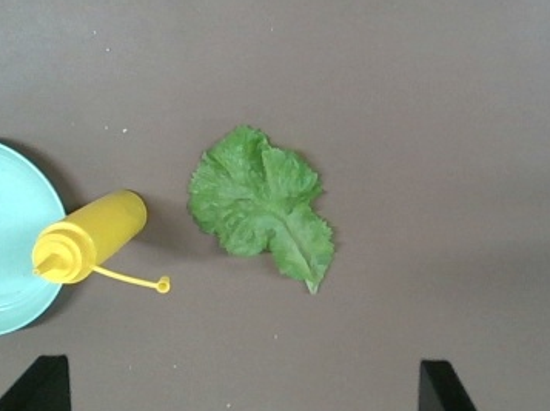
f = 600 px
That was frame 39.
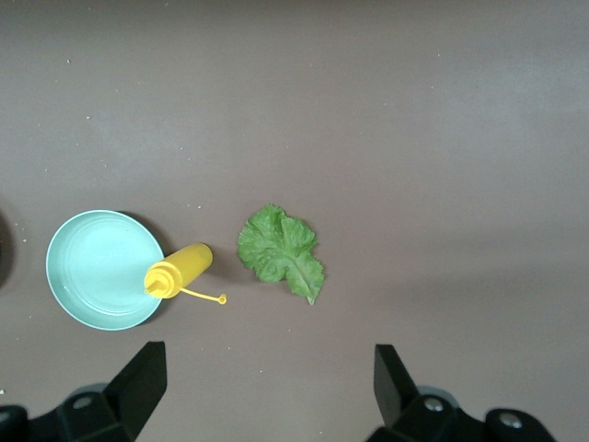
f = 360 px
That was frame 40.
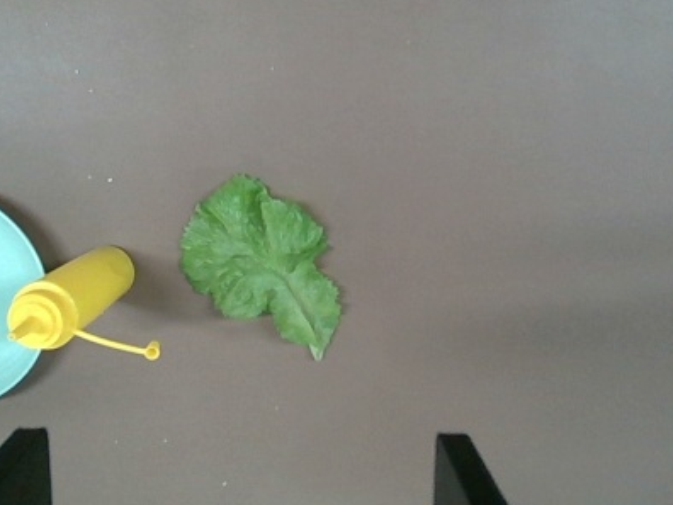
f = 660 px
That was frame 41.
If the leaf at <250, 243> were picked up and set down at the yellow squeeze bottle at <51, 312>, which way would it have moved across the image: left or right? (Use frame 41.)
Left
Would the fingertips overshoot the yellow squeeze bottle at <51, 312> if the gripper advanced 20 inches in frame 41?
Yes
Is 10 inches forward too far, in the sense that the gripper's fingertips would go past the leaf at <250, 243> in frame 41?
No
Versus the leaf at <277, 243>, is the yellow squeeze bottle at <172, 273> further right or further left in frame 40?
Left
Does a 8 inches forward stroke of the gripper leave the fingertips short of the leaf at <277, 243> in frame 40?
Yes
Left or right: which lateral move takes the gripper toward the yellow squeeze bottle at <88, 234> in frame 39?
Left
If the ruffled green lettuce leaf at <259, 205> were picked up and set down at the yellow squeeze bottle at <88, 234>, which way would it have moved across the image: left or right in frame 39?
Left
